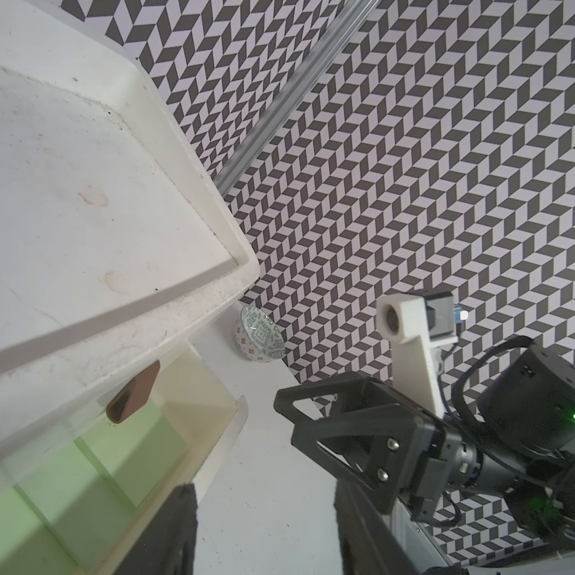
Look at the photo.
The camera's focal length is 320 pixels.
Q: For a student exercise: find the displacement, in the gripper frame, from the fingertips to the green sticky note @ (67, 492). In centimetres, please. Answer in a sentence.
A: Relative to the gripper's fingertips, the green sticky note @ (67, 492) is positioned 12.8 centimetres to the left, 11.6 centimetres down and 8.1 centimetres forward.
